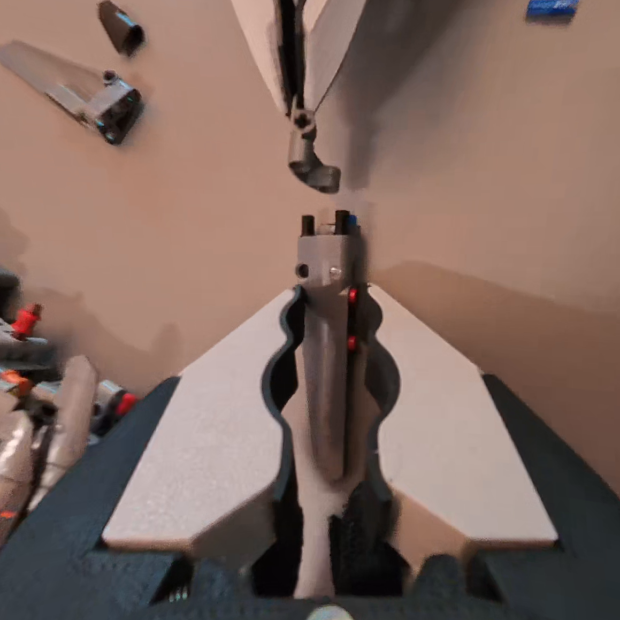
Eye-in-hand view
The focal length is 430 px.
What depth does the camera see the surface at 240,334 at? Reply in plain English.
10.9 cm or so.
Is the small grey angled connector at pixel 312,160 in excess of 8 cm from the lens?
yep
How far does the camera sit from the surface at 194,459? Reply in plain English.
It's 7.4 cm away.
From this vantage point, how far off is the blue pin at pixel 552,6? Reply in plain English.
Depth: 15.0 cm.
